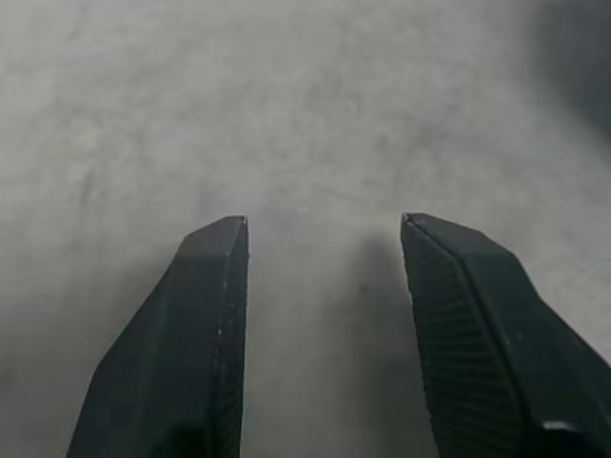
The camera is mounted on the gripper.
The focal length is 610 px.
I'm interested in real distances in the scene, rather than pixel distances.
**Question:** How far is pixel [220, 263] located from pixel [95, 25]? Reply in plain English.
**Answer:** Close to 7.0 cm.

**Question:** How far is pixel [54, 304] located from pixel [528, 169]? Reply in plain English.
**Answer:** Close to 8.2 cm.

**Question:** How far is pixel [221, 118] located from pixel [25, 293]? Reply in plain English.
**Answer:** Close to 4.6 cm.

